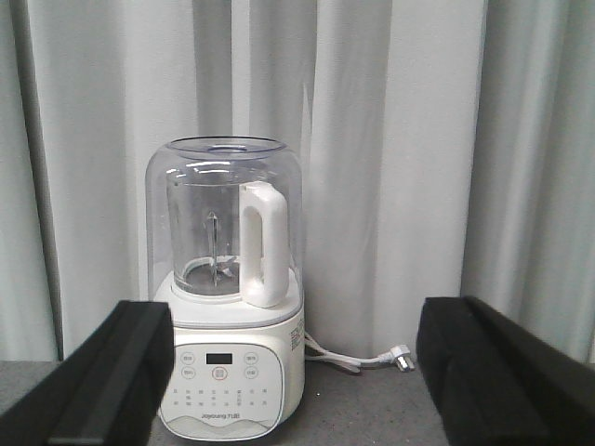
The surface at (416, 176) is farther from the camera than the surface at (160, 354) by 593 mm.
The distance separating the surface at (562, 368) and the surface at (160, 354) is roughly 76 mm.
The z-distance from the camera to the surface at (562, 368) is 80 mm.
